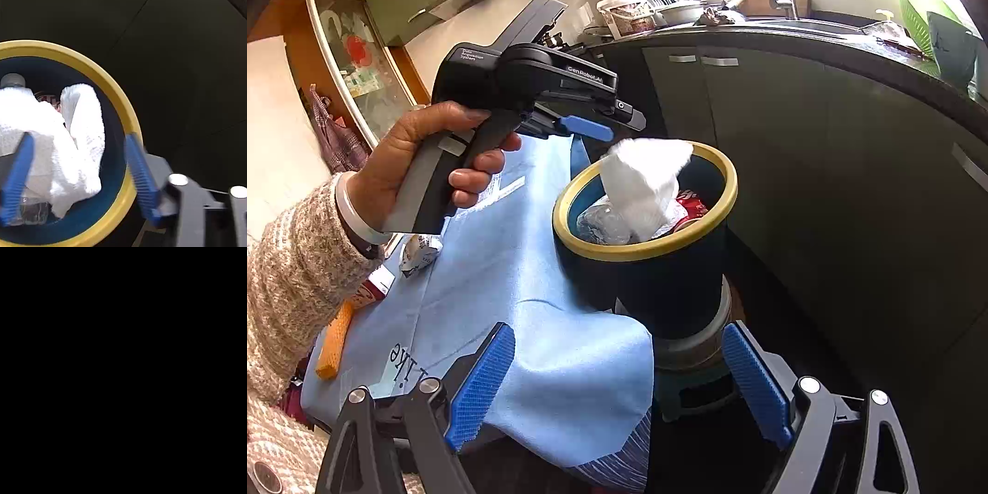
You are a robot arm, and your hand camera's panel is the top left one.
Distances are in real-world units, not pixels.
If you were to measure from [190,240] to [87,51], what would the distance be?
1.953ft

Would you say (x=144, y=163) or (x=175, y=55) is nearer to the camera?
(x=144, y=163)

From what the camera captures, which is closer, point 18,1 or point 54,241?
point 54,241

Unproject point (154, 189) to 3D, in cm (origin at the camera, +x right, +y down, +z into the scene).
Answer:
(1.3, 2.6, 8.2)

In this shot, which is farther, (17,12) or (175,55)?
(17,12)

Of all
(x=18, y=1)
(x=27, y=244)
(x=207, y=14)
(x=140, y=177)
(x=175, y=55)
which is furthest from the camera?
(x=18, y=1)

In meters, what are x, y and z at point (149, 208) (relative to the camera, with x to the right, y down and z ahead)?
(0.011, 0.032, 0.079)

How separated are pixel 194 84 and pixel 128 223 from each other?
677mm

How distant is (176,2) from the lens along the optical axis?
14.33 inches

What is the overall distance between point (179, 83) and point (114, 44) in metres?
0.20

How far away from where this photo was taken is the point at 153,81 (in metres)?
0.58

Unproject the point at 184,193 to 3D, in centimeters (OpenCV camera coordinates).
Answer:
(2.3, 2.6, 7.6)

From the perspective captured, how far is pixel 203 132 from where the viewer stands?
2.173ft

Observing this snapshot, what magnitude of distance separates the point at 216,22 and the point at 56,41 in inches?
18.31

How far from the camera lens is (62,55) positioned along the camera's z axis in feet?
0.75

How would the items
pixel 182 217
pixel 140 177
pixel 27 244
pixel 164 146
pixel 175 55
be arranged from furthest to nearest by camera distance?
pixel 164 146
pixel 175 55
pixel 27 244
pixel 140 177
pixel 182 217

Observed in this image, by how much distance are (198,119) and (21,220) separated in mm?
561

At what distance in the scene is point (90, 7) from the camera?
45.3 centimetres

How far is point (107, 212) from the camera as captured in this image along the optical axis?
0.21 m

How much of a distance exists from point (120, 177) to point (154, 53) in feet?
1.15

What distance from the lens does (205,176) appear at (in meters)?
0.90

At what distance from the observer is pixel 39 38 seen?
628 millimetres

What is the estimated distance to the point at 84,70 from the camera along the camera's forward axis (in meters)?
0.24
